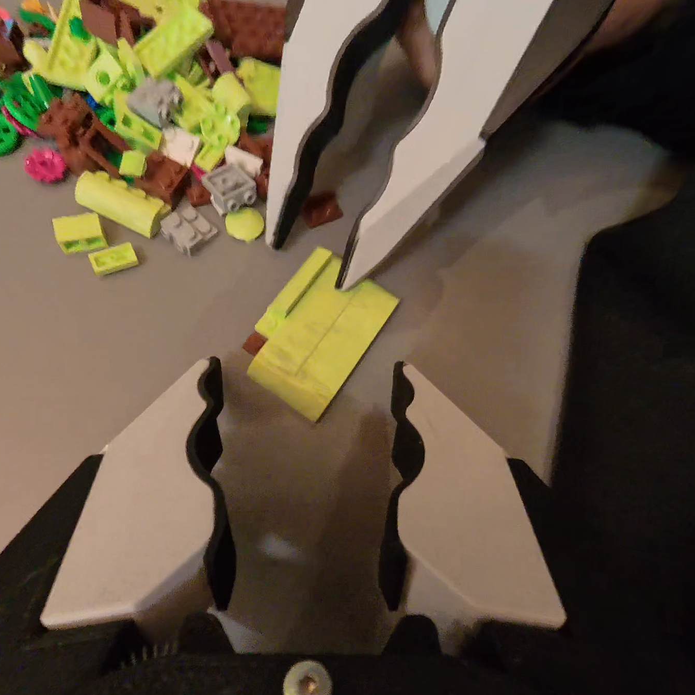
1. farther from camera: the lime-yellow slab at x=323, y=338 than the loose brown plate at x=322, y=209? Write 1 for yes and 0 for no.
0
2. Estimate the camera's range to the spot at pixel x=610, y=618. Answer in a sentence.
In this image, the depth of the spot at pixel x=610, y=618 is roughly 60 millimeters.
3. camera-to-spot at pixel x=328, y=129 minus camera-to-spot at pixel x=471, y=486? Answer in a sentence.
Behind the spot at pixel x=471, y=486, at a greater camera distance, sits the spot at pixel x=328, y=129, by 77 millimeters.
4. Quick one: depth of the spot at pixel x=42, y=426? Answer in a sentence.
The camera is separated from the spot at pixel x=42, y=426 by 133 millimeters.
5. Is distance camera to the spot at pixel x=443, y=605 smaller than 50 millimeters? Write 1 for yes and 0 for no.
0
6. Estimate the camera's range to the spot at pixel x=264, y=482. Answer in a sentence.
The camera is separated from the spot at pixel x=264, y=482 by 144 millimeters.
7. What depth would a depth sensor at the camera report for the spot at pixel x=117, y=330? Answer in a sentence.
In camera coordinates, the spot at pixel x=117, y=330 has a depth of 152 millimeters.
